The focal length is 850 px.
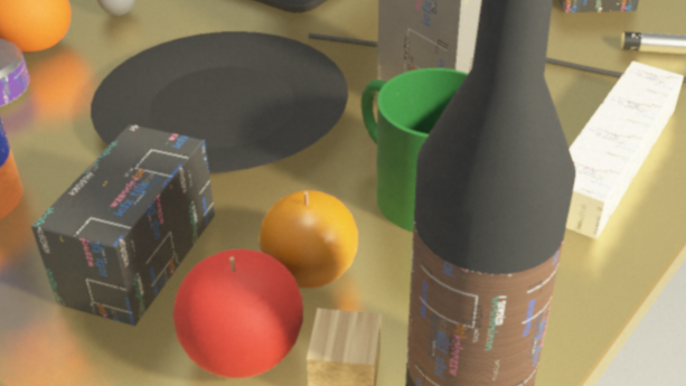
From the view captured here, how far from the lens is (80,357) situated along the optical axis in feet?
1.824

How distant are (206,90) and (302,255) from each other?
284 millimetres

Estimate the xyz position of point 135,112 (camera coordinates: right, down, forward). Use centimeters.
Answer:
(-18.2, -7.1, 75.3)

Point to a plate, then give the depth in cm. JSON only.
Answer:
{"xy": [226, 96], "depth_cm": 77.8}

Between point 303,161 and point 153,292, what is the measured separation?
0.594ft

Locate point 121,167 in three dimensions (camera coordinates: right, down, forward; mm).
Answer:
(-152, -18, 588)

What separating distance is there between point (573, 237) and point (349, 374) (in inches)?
8.86

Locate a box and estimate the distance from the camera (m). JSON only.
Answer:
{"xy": [127, 224], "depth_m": 0.543}

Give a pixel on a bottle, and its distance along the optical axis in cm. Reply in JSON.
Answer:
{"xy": [490, 213], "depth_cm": 37.5}

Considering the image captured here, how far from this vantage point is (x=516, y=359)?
443 millimetres

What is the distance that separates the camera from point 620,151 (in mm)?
651

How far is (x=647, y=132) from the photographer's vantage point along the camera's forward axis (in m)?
0.670

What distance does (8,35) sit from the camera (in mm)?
812

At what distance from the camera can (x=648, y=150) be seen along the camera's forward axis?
27.82 inches

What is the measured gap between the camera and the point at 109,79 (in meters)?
0.781

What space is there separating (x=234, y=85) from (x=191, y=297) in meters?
0.329

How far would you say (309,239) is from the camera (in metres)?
0.557
